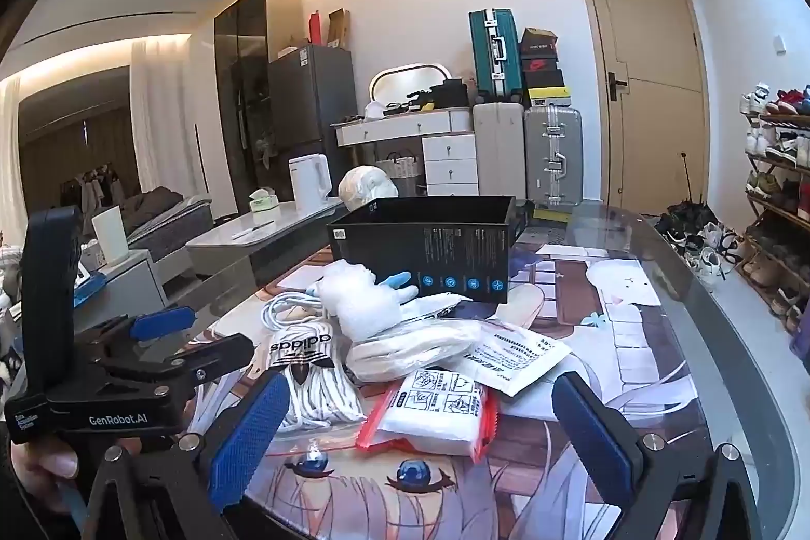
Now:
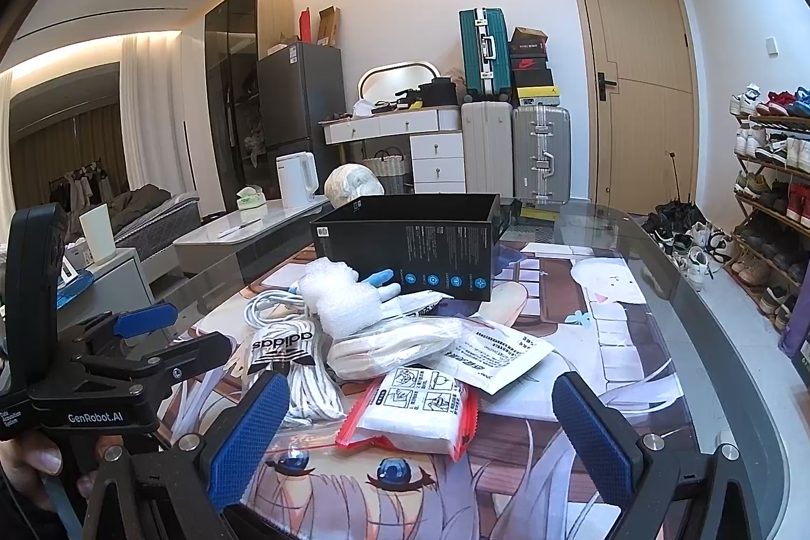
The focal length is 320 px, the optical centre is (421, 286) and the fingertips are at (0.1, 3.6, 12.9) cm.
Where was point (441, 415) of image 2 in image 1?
[462, 417]
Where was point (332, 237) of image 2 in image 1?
[349, 239]
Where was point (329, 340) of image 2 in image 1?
[349, 342]
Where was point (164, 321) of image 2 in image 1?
[183, 323]
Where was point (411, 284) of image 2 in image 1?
[429, 286]
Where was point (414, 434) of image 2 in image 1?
[434, 436]
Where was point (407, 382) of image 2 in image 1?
[427, 385]
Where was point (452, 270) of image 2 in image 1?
[469, 272]
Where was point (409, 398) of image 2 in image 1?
[430, 400]
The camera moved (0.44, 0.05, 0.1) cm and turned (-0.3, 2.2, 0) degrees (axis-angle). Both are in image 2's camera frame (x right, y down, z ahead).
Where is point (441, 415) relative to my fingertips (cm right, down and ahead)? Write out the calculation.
In image 1: (462, 417)
Lens distortion: small
Without the rotation = (462, 417) rotated by (0.3, -2.2, 0) degrees = (449, 415)
Parallax in x = 449 - 441 = 8 px, too small to triangulate
Depth by eye ~ 14.8 cm
Right of the camera ~ 1.0 cm
Down from the camera ~ 6.4 cm
Offset = (right, down, depth) - fingertips = (1.0, 6.4, 14.8) - (0.1, 3.6, 12.9) = (0.9, 2.8, 1.9) cm
Between the fingers? no
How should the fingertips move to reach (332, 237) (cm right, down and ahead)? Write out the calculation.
In image 1: (349, 239)
Lens distortion: small
Without the rotation = (349, 239) rotated by (0.3, -2.2, 0) degrees = (336, 237)
Parallax in x = 336 - 332 = 4 px, too small to triangulate
Depth by eye ~ 29.5 cm
Right of the camera ~ -8.5 cm
Down from the camera ~ -4.6 cm
Offset = (right, down, depth) - fingertips = (-8.5, -4.6, 29.5) - (0.1, 3.6, 12.9) = (-8.6, -8.2, 16.6) cm
Between the fingers? no
